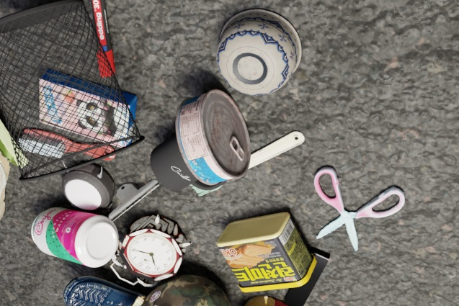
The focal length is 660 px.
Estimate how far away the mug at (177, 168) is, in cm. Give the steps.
Endpoints: (162, 142), (211, 190)
Real size ~ 10.5 cm
Size in the image = sqrt((211 - 162)**2 + (190 - 142)**2) = 69 px
Distance = focal length * real size / size in the image = 660 * 10.5 / 69 = 100.4 cm
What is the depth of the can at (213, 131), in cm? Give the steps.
Endpoints: (212, 89), (212, 184)
Real size ~ 13.5 cm
Size in the image = 184 - 89 = 95 px
Distance = focal length * real size / size in the image = 660 * 13.5 / 95 = 93.8 cm
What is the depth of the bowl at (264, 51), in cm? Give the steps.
Endpoints: (257, 8), (257, 95)
Real size ~ 11.6 cm
Size in the image = 95 - 8 = 87 px
Distance = focal length * real size / size in the image = 660 * 11.6 / 87 = 88.0 cm
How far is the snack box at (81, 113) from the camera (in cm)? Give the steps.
Endpoints: (39, 94), (133, 123)
Real size ~ 15.5 cm
Size in the image = sqrt((133 - 39)**2 + (123 - 94)**2) = 98 px
Distance = focal length * real size / size in the image = 660 * 15.5 / 98 = 104.4 cm
